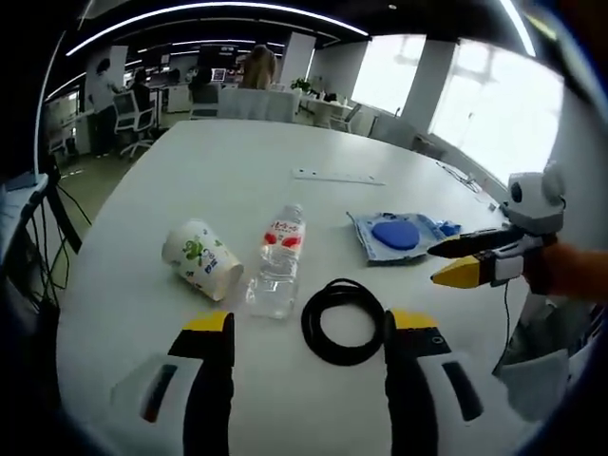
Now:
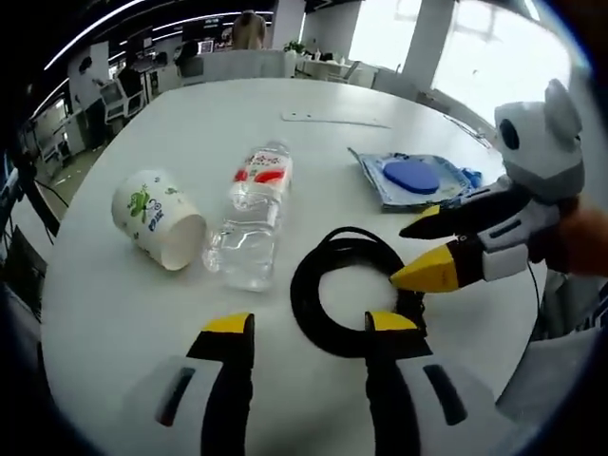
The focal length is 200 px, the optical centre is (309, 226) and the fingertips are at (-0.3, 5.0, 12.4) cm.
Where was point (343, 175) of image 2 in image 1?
[340, 233]
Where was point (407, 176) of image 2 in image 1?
[391, 235]
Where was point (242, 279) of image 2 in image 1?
[268, 310]
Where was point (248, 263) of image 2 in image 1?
[276, 300]
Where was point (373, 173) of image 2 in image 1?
[364, 233]
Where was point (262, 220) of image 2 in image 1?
[288, 274]
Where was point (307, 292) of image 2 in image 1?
[313, 320]
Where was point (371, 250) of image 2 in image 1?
[359, 295]
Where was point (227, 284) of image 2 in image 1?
[255, 312]
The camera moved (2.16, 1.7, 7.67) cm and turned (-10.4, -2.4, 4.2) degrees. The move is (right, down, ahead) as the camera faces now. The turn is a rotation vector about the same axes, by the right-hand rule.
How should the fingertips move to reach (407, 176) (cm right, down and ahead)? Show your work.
In image 1: (391, 235)
Lens distortion: too large to triangulate
Depth by eye ≈ 27.0 cm
Right of the camera ≈ 14.7 cm
Down from the camera ≈ -7.5 cm
From the fingertips = (right, down, depth) - fingertips = (14.7, -7.5, 27.0) - (-0.3, 5.0, 12.4) = (15.0, -12.5, 14.6) cm
Between the fingers? no
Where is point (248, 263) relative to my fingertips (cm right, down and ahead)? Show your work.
In image 1: (276, 300)
Lens distortion: small
Without the rotation = (276, 300) rotated by (10.4, 2.4, -4.2) degrees = (290, 262)
Disparity in x = 290 - 248 = 42 px
Pixels from centre = 290 - 309 = -19 px
Depth = (focal length × move right - pixels from centre × move ahead) / disparity = (200 × 2.16 - (-19) × 7.67) / 42 = (432 - (-145.73)) / 42 = 577.73 / 42 = 13.8 cm
Right of the camera ≈ -4.4 cm
Down from the camera ≈ 2.7 cm
From the fingertips = (right, down, depth) - fingertips = (-4.4, 2.7, 13.8) - (-0.3, 5.0, 12.4) = (-4.1, -2.3, 1.4) cm
Between the fingers? no
